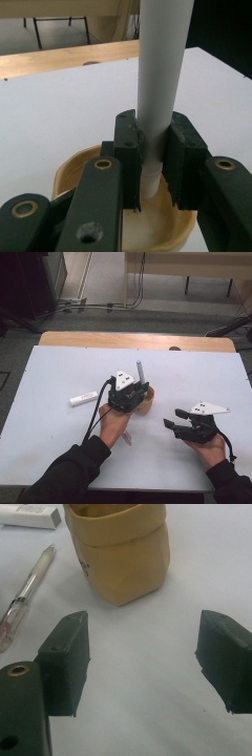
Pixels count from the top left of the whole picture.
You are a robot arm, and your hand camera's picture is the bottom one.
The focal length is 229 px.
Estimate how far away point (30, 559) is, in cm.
25.3
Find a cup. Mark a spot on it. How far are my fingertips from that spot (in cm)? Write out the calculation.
Where the fingertips would meet: pixel (145, 643), depth ~ 11.2 cm
Cup: pixel (121, 551), depth ~ 14.8 cm
Ahead = object depth - fingertip depth = 14.8 - 11.2 = 3.6 cm
Right of the fingertips ~ -1.3 cm
Down from the fingertips ~ -5.7 cm
Straight-line distance = sqrt(ahead**2 + right**2 + down**2) = sqrt(3.6**2 + (-1.3)**2 + (-5.7)**2) = 6.9 cm
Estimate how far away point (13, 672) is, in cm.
7.0
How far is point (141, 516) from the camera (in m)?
0.133
